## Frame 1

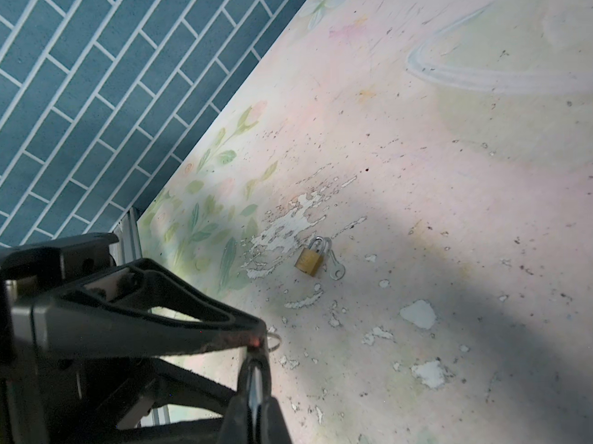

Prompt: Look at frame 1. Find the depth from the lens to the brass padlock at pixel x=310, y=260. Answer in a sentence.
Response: The camera is 28.4 centimeters from the brass padlock at pixel x=310, y=260.

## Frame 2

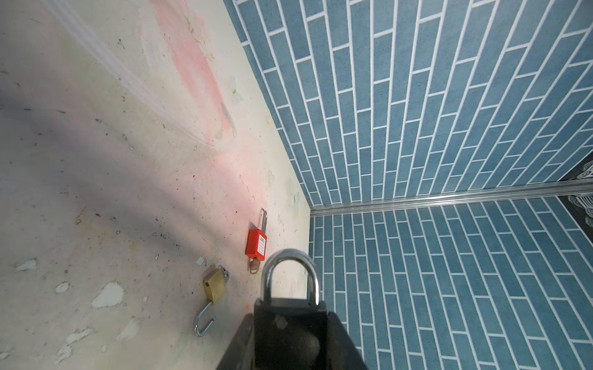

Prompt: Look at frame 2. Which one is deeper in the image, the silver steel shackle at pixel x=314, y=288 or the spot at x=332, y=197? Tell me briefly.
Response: The spot at x=332, y=197.

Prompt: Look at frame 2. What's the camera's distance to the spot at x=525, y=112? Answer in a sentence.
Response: I'd say 51.2 centimeters.

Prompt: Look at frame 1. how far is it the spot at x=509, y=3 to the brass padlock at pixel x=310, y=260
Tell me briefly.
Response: roughly 26.8 centimeters

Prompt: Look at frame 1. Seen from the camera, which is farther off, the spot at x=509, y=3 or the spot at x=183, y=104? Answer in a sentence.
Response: The spot at x=183, y=104 is the farther one.

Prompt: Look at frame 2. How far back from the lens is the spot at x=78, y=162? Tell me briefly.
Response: Estimated at 15.6 centimeters.

